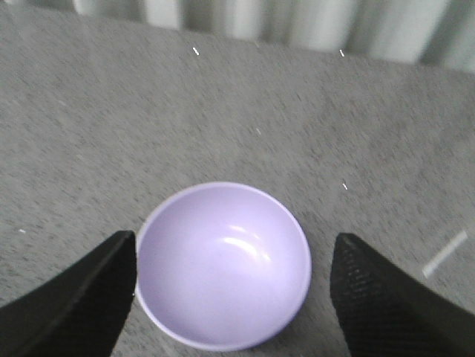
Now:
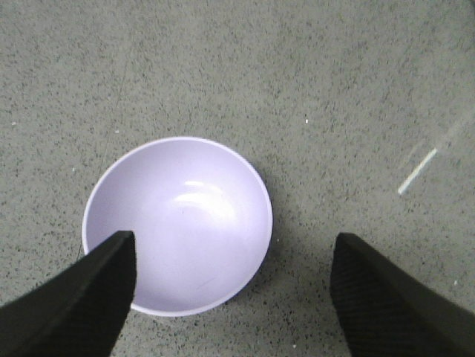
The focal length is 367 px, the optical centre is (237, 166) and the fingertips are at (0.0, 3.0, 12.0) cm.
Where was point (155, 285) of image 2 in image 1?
[189, 320]
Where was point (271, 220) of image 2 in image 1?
[308, 271]
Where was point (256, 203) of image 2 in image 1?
[294, 254]
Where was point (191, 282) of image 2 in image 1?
[222, 323]
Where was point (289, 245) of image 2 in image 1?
[321, 302]
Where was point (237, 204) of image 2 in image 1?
[274, 253]
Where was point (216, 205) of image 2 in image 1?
[253, 252]
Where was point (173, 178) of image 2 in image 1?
[217, 222]
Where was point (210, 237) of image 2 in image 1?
[244, 283]
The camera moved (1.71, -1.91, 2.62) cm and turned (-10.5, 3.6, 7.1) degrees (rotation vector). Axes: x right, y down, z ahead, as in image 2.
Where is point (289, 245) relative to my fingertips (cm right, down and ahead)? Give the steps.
In image 1: (321, 302)
Lens distortion: small
With the camera's turn undone = (321, 302) rotated by (10.5, -3.6, -7.1) degrees = (305, 219)
Parallax in y = 219 − 245 = -26 px
Pixels from centre = 219 − 166 = 53 px
Depth = (focal length × move down − pixels from centre × move ahead) ÷ parallax = (367 × (-1.91) − 53 × 2.62) ÷ (-26) = (-700.97 − 138.86) ÷ (-26) = -839.83 ÷ (-26) = 32.3 cm
Right of the camera = (x − centre x) × depth ÷ focal length = (289 − 237) × 32.3 ÷ 367 = 4.6 cm
Down from the camera = (y − centre y) × depth ÷ focal length = (245 − 166) × 32.3 ÷ 367 = 7.0 cm
From the fingertips = (right, down, depth) − fingertips = (4.6, 7.0, 32.3) − (0.0, 3.0, 12.0) = (4.6, 4.0, 20.3) cm
Would the fingertips close on that exact spot? no
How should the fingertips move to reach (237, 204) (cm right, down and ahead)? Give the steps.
In image 1: (274, 253)
Lens distortion: small
With the camera's turn undone = (274, 253) rotated by (10.5, -3.6, -7.1) degrees = (256, 180)
Parallax in y = 180 − 204 = -24 px
Pixels from centre = 180 − 166 = 14 px
Depth = (focal length × move down − pixels from centre × move ahead) ÷ parallax = (367 × (-1.91) − 14 × 2.62) ÷ (-24) = (-700.97 − 36.68) ÷ (-24) = -737.65 ÷ (-24) = 30.7 cm
Right of the camera = (x − centre x) × depth ÷ focal length = (237 − 237) × 30.7 ÷ 367 = 0.0 cm
Down from the camera = (y − centre y) × depth ÷ focal length = (204 − 166) × 30.7 ÷ 367 = 3.2 cm
From the fingertips = (right, down, depth) − fingertips = (0.0, 3.2, 30.7) − (0.0, 3.0, 12.0) = (0.0, 0.2, 18.7) cm
Would the fingertips close on that exact spot? no
